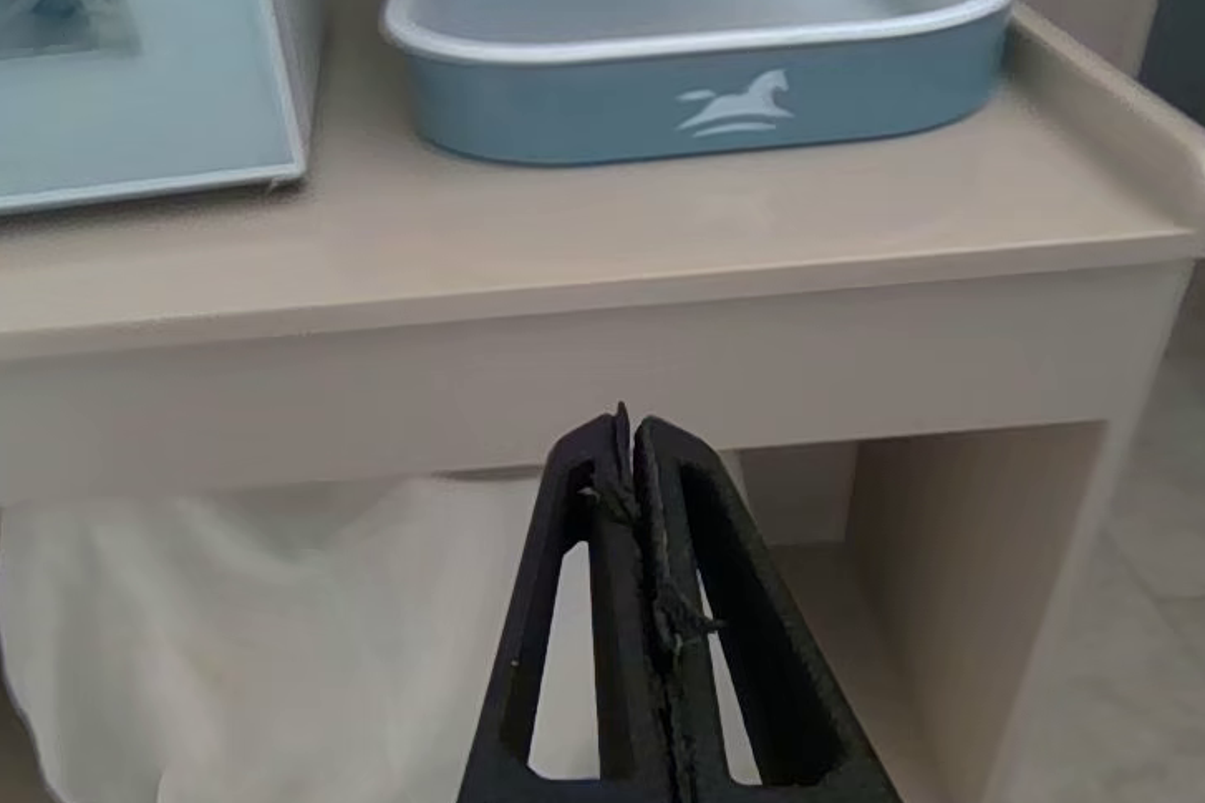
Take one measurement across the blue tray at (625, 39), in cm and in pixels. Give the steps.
Physical span: about 31.9 cm
Edge pixels: (388, 39), (1006, 39)
Span in the image = 1006 - 388 = 618 px
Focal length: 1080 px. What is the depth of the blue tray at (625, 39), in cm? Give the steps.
Depth = focal length * physical span / span in the image = 1080 * 31.9 / 618 = 55.7 cm
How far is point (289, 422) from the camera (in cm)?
50.7
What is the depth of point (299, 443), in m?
0.518
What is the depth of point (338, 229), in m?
0.516
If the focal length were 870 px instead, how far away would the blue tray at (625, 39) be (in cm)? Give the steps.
Depth = focal length * physical span / span in the image = 870 * 31.9 / 618 = 44.9 cm
